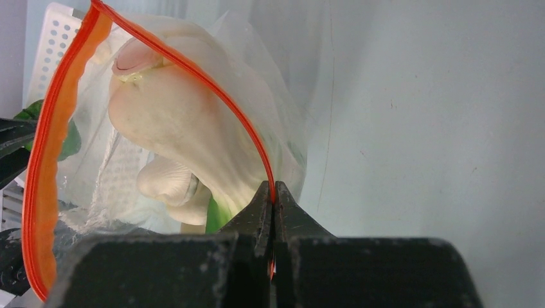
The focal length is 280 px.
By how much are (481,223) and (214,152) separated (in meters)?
0.282

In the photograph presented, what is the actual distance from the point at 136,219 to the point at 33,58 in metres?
0.434

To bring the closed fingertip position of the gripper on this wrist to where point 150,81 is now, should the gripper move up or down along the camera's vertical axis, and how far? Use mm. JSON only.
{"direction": "up", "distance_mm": 50}

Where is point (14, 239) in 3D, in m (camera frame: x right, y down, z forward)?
(-0.378, 0.123, 0.398)

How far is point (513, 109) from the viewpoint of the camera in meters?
0.263

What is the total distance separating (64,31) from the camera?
443mm

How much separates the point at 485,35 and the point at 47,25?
1.949 feet

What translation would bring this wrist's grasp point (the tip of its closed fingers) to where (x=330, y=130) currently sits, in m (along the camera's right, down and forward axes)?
(0.068, -0.047, 0.185)

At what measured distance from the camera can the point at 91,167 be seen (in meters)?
0.461

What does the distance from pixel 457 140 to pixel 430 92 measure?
5.8 cm

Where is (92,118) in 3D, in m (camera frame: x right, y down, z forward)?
(-0.303, -0.062, 0.456)

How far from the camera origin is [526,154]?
0.260 metres

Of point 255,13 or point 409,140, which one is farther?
point 255,13

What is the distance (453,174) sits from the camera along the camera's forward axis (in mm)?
284

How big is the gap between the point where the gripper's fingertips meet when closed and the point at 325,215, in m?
0.208

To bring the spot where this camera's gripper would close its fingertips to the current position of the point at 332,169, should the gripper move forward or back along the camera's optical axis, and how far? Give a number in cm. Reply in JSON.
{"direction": "forward", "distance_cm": 18.5}

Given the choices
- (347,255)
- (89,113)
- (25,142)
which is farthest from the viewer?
(89,113)

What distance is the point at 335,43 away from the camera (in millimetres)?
329

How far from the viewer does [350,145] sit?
1.067 feet

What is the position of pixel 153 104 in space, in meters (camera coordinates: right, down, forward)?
(-0.056, -0.024, 0.127)

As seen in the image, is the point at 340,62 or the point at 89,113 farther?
the point at 89,113

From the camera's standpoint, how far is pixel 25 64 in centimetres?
59.5

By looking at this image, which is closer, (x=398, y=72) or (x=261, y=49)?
(x=398, y=72)

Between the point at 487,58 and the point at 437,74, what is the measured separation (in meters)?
0.045

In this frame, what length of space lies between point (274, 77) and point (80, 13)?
311 mm

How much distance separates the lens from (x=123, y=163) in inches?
17.53

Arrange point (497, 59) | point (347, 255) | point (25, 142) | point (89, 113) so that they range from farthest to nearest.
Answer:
point (89, 113), point (25, 142), point (497, 59), point (347, 255)
